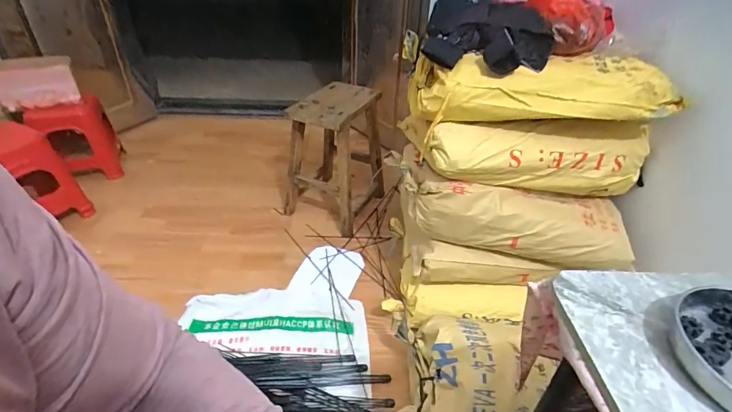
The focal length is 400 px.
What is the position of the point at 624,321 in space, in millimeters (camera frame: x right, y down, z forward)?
(243, 109, 371)

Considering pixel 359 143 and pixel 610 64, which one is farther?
pixel 359 143

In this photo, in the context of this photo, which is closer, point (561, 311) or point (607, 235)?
point (561, 311)

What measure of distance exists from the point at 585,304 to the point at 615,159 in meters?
0.894

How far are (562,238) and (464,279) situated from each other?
300mm

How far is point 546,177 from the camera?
108.1 cm

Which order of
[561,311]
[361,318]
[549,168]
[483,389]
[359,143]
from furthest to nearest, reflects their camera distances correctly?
[359,143] → [361,318] → [549,168] → [483,389] → [561,311]

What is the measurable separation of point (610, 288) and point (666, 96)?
2.589ft

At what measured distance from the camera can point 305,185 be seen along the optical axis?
183.3 cm

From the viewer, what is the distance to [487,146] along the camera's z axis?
102.0cm

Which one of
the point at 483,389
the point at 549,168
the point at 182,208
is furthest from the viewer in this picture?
the point at 182,208

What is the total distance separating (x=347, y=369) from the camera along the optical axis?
117.5 cm

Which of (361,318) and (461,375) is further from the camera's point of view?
(361,318)

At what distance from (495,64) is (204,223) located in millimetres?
1414

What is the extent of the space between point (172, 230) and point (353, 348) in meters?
1.043

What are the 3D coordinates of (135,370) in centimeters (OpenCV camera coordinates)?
(-14.1, 10.0, 24.1)

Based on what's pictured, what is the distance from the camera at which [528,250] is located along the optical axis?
1.128m

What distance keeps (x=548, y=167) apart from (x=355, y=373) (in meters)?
0.797

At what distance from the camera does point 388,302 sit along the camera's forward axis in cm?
125.8

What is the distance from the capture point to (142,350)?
246 millimetres

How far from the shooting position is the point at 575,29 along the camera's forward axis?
0.984 m

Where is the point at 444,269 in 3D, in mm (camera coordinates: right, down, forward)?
(233, 189, 1169)

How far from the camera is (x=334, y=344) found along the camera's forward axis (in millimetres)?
1240
